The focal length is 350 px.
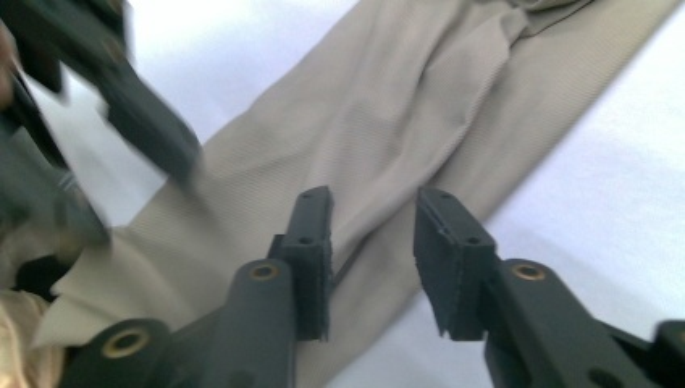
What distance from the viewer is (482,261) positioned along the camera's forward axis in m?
0.071

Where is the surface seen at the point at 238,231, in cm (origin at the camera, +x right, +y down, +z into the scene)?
(-4.7, 1.7, 16.1)

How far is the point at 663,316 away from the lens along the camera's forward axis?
0.114m

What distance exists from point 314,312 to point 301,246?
1.4cm

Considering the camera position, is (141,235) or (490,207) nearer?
(490,207)

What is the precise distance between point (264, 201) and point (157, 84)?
129mm

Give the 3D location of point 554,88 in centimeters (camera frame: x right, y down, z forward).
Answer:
(9.8, -4.9, 16.0)

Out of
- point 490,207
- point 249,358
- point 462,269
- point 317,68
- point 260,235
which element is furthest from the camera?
point 317,68

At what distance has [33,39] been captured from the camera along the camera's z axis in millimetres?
119

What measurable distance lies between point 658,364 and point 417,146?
0.368 ft

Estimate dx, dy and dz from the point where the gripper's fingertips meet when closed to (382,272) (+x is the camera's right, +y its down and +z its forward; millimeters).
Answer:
(5, 19, 11)

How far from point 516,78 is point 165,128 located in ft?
0.499

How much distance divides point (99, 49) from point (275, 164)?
8.1cm

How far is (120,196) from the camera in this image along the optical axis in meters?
0.185

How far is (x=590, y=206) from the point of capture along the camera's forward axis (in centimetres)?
13.6

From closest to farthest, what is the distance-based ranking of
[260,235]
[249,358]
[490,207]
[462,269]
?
[249,358], [462,269], [490,207], [260,235]

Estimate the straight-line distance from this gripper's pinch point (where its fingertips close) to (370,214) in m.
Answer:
0.026

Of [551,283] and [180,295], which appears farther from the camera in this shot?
[180,295]

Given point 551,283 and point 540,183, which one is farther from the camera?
point 540,183

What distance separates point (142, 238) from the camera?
0.164m

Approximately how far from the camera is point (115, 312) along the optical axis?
14.2 centimetres

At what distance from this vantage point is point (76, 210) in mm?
91

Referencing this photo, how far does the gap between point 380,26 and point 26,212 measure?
17.9 centimetres

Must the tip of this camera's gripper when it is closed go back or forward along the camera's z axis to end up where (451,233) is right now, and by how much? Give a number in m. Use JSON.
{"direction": "back", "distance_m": 0.037}

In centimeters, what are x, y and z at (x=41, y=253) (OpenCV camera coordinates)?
(-28.7, 5.6, 33.2)

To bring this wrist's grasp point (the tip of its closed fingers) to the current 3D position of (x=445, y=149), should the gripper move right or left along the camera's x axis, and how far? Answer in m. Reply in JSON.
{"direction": "right", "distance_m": 0.034}

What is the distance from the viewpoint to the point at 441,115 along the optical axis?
6.33 inches
